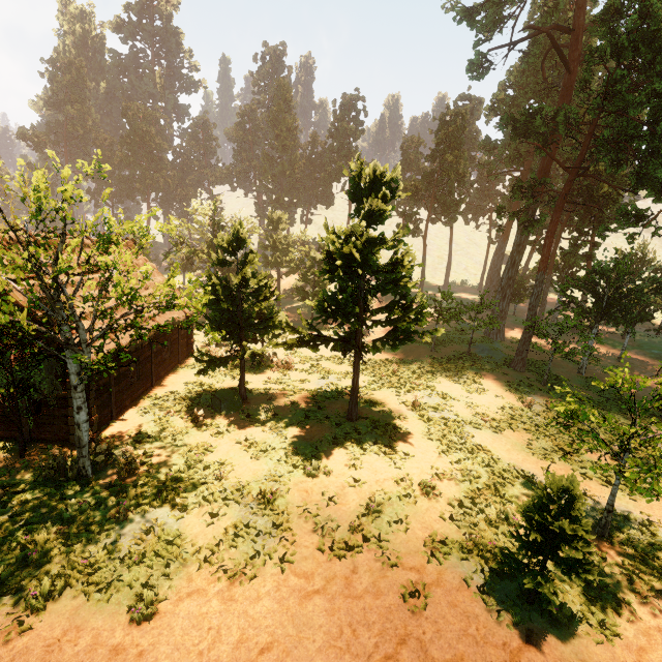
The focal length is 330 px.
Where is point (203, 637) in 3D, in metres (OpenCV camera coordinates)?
(-2.81, 6.75, 7.29)

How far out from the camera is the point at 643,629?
26.2 feet

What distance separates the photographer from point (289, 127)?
197 ft

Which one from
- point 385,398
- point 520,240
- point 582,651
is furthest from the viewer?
point 520,240

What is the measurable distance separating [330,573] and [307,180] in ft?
211

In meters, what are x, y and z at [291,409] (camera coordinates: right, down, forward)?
(-2.00, 3.93, 16.66)

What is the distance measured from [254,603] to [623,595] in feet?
31.6

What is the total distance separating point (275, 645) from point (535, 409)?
716 inches

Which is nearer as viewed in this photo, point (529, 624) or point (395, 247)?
point (529, 624)

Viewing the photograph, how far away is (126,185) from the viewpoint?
64312 mm

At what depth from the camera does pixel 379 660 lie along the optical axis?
23.2 feet

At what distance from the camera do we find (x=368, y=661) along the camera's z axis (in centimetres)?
706

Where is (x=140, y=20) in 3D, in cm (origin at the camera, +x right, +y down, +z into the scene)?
(-4018, -6544, 6969)

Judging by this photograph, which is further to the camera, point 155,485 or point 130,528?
point 155,485

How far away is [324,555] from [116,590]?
522 cm

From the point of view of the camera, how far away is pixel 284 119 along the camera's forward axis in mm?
59125

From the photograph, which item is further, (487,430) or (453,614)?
(487,430)

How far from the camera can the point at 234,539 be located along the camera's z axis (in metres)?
9.70

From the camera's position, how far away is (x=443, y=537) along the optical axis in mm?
10094

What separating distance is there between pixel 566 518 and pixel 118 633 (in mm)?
10394

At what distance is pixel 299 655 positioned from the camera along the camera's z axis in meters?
7.13

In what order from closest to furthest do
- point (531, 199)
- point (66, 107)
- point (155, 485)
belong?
point (155, 485) → point (531, 199) → point (66, 107)

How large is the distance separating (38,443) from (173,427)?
4.75 meters
